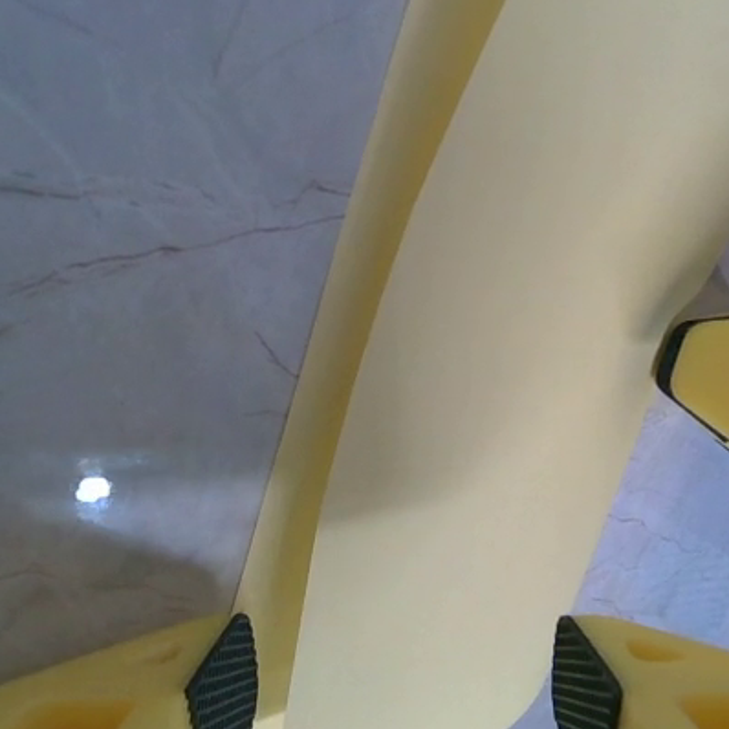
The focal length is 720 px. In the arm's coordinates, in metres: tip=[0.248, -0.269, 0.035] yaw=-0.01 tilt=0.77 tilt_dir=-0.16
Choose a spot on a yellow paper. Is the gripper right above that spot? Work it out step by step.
Yellow paper: pixel (649, 70)
Where the gripper would land: (316, 578)
Gap right in the image ≈ 0.066 m
Gap up in the image ≈ 0.062 m
Image right, in the arm's axes = (cos(yaw), sin(yaw)) = (cos(-0.01), sin(-0.01)) = (1.000, -0.010)
Image up, in the arm's axes = (-sin(yaw), cos(yaw)) = (0.010, 1.000)
Move = gap right · image right + gap up · image up = 0.066 · (1.000, -0.010) + 0.062 · (0.010, 1.000) = (0.067, 0.061) m
New position = tip + move = (0.248, -0.269) + (0.067, 0.061) = (0.315, -0.208) m
Length of the move = √(0.067² + 0.061²) = 0.091 m
Lined up (within 0.02 m)? 0.091 ≥ 0.02, so no
